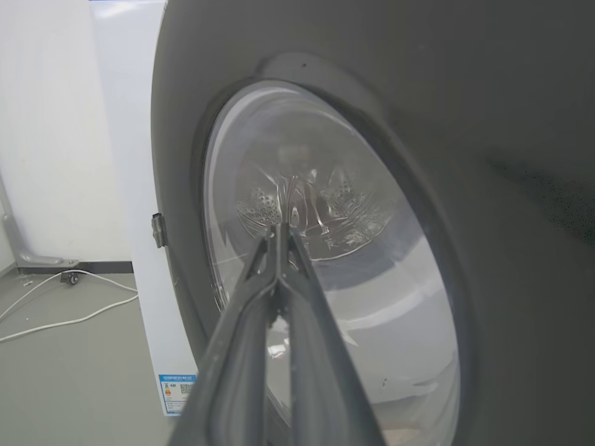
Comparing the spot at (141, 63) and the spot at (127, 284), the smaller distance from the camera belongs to the spot at (141, 63).
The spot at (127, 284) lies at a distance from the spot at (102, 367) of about 15.1in.
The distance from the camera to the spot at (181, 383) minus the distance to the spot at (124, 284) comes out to -20.0in.
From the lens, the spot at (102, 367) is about 29.7in away.
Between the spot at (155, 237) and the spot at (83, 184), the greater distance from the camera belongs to the spot at (83, 184).
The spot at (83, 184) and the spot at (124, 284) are 14.9in apart.
